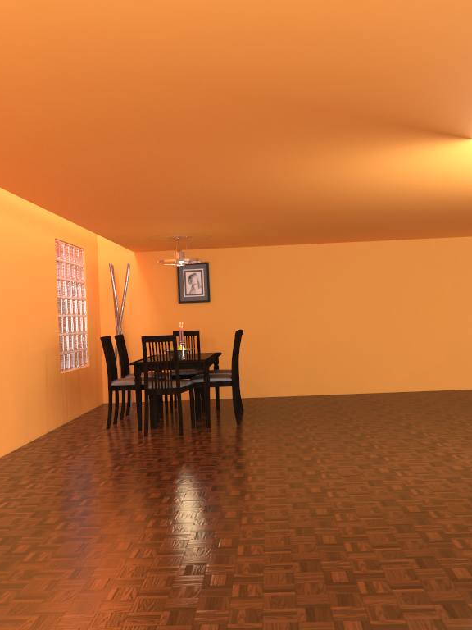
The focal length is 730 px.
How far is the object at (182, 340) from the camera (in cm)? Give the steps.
Opposite edges: (181, 321), (183, 358)
Physical size: about 32.1 cm
Size in the image = sqrt((183 - 181)^2 + (358 - 321)^2) = 37 px
Distance from the camera = focal length * physical size / size in the image = 730 * 32.1 / 37 = 633.3 cm
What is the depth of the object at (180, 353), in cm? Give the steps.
Opposite edges: (159, 352), (199, 354)
Physical size: about 36.3 cm
Size in the image = sqrt((199 - 159)^2 + (354 - 352)^2) = 40 px
Distance from the camera = focal length * physical size / size in the image = 730 * 36.3 / 40 = 662.5 cm
